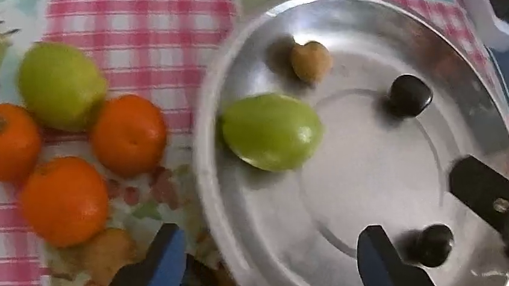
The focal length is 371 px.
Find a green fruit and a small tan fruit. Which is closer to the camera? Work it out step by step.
Green fruit: at (271, 132), depth ≈ 17.1 cm
Small tan fruit: at (311, 60), depth ≈ 21.7 cm
Compare the depths: 17.1 < 21.7
Answer: green fruit
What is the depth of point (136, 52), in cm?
20.0
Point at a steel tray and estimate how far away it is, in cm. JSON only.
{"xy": [473, 95], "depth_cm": 25.5}
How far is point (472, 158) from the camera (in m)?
0.145
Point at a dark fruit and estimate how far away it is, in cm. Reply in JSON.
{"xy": [196, 285], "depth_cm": 15.2}
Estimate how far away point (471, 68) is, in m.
0.252
